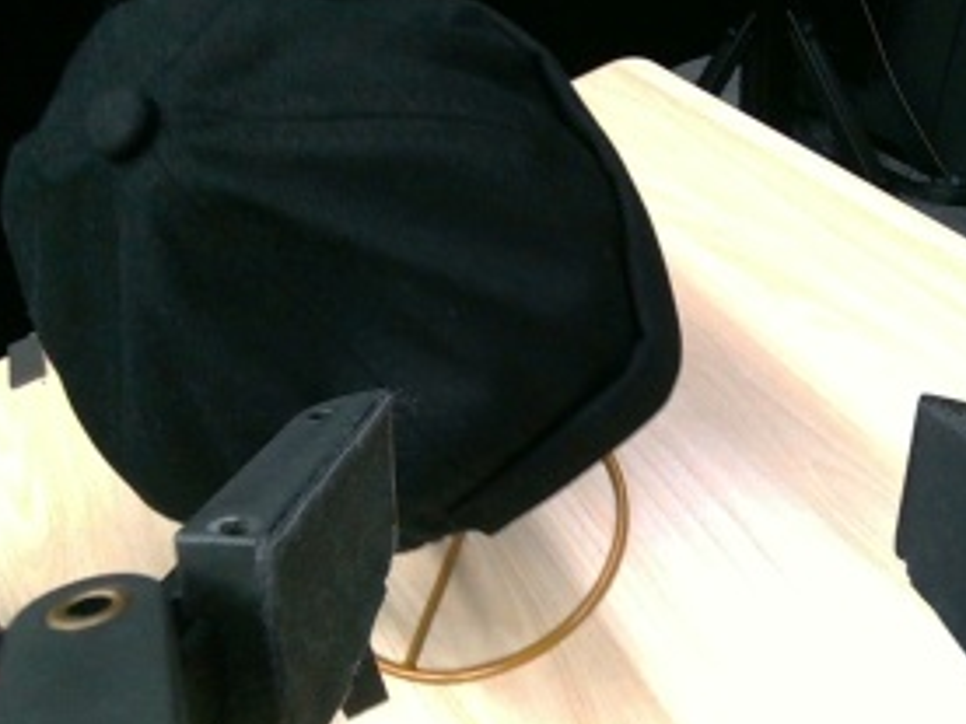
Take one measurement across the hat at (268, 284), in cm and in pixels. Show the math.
True span: about 15.4 cm
Endpoints: (65, 382), (595, 128)
Span in the image = sqrt((595 - 65)^2 + (382 - 128)^2) = 588 px
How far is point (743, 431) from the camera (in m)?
0.388
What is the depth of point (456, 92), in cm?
17.8
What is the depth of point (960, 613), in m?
0.086
